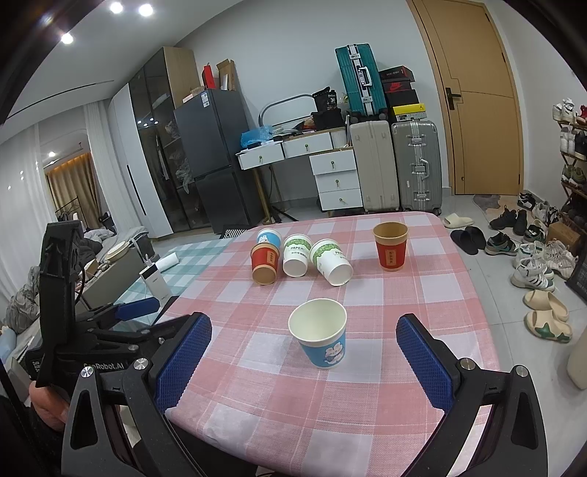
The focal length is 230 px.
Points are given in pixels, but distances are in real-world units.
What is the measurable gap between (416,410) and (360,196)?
1708 millimetres

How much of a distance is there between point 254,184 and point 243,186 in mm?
171

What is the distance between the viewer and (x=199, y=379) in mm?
310

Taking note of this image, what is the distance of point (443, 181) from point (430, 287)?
203.5cm

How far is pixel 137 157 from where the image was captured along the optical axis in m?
2.180

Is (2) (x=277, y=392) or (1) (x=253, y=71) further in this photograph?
(1) (x=253, y=71)

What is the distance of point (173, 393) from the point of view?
6.7cm

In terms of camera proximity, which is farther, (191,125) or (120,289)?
(191,125)

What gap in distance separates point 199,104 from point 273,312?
6.899 ft

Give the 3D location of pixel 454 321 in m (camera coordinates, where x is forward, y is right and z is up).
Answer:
(0.294, 0.245, -0.109)

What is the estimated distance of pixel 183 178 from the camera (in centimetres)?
223.6

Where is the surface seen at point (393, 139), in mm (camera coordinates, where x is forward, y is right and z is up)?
(1416, 661, 845)

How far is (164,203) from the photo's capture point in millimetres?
2509

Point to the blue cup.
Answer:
(321,336)

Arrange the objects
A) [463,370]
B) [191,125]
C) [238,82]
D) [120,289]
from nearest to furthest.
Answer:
[463,370] → [120,289] → [191,125] → [238,82]

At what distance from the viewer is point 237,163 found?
1.943m

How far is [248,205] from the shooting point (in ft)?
7.006

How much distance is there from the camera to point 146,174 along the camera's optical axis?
7.504ft
